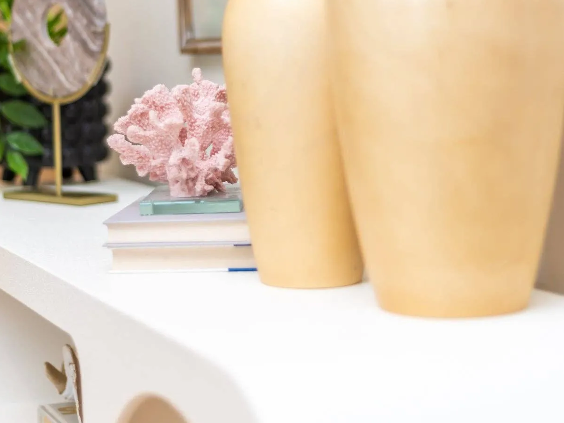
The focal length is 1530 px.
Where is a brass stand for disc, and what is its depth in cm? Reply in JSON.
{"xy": [58, 190], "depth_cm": 248.4}
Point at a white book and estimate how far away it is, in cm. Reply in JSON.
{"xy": [183, 257], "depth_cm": 167.8}
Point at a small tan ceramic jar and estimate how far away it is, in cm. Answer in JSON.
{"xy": [288, 96], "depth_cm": 150.9}
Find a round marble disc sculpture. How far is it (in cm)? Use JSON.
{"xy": [62, 58], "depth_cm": 249.7}
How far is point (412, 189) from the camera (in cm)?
136.2
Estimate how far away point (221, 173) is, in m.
1.84
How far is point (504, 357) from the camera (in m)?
1.30
